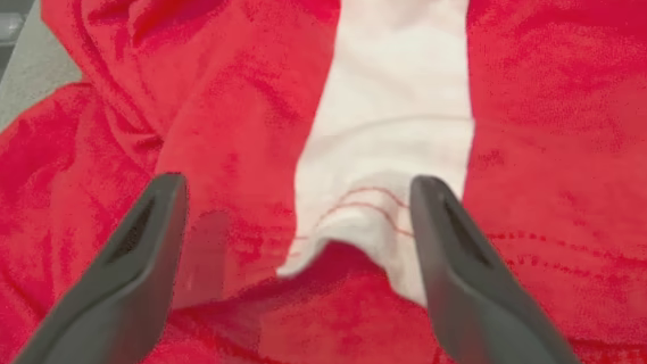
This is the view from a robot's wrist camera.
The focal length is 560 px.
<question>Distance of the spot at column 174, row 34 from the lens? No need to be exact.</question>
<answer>6 inches</answer>
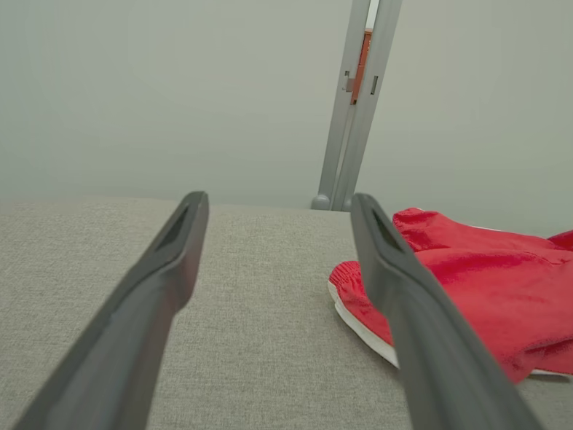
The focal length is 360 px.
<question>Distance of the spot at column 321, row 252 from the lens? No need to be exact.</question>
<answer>15 inches</answer>
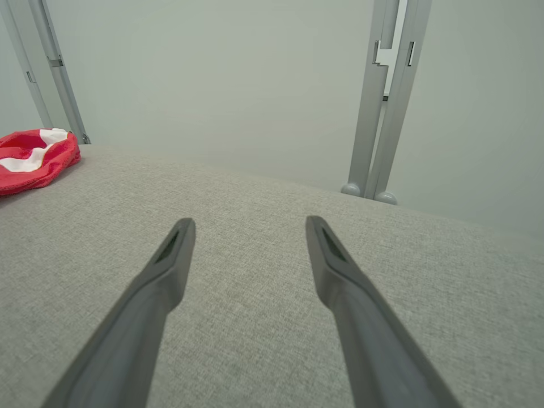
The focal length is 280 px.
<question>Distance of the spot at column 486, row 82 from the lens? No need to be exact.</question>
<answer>17 inches</answer>
